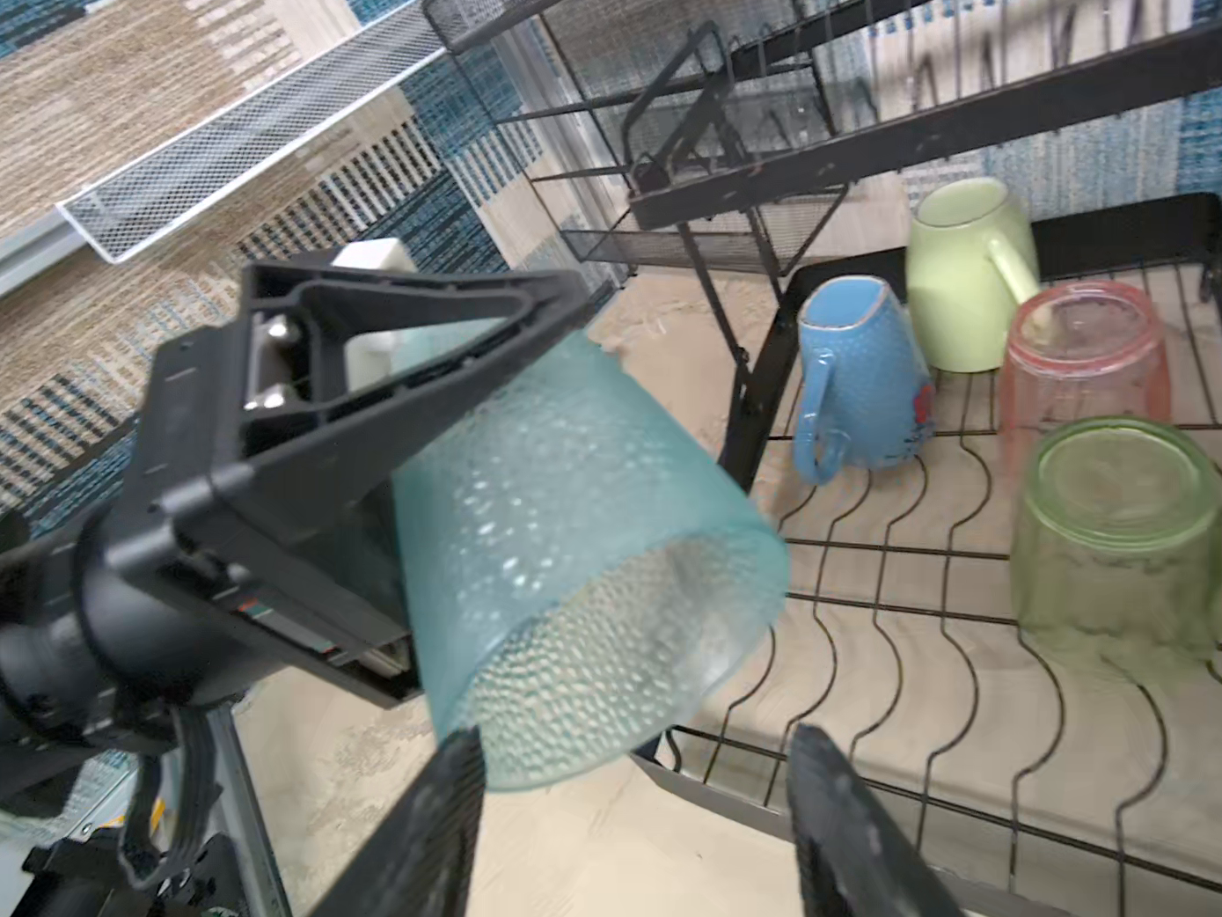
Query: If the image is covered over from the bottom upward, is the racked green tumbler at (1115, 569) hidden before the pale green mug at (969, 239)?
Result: yes
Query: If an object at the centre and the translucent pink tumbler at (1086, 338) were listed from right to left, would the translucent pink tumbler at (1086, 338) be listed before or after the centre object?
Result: before
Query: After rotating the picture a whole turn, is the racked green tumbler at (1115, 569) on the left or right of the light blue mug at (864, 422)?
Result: right
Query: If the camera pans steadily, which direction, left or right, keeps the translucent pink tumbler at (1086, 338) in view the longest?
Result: right
